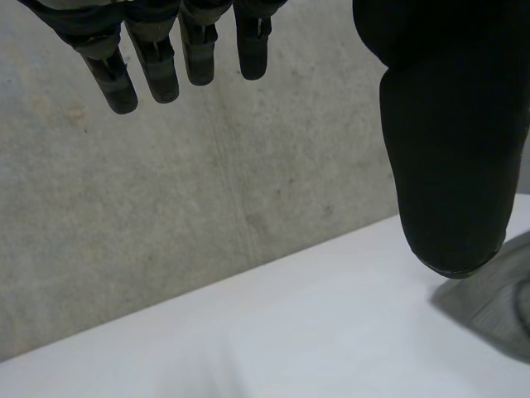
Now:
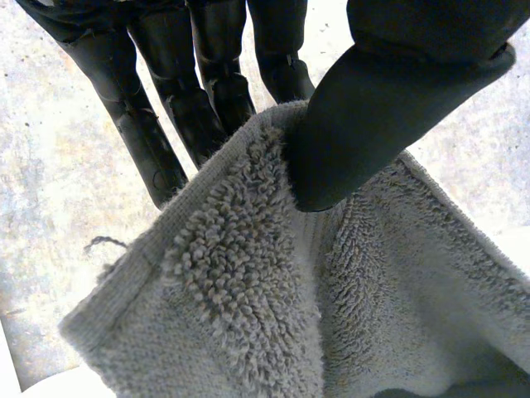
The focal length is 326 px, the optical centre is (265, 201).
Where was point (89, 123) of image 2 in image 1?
[13, 100]
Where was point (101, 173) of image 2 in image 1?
[34, 154]
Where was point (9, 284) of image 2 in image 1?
out of view
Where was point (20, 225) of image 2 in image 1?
out of view
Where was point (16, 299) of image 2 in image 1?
out of view
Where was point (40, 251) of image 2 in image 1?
out of view
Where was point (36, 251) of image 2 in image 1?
out of view
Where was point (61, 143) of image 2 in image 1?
out of view
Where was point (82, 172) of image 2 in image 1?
[11, 153]
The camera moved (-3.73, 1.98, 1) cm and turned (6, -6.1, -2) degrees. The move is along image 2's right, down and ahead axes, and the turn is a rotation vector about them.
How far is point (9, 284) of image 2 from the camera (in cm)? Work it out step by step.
Match in image 1: out of view, so can't triangulate
Depth ≈ 60.2 cm
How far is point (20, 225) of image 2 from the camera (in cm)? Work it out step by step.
Match in image 1: out of view, so can't triangulate
Depth ≈ 60.4 cm
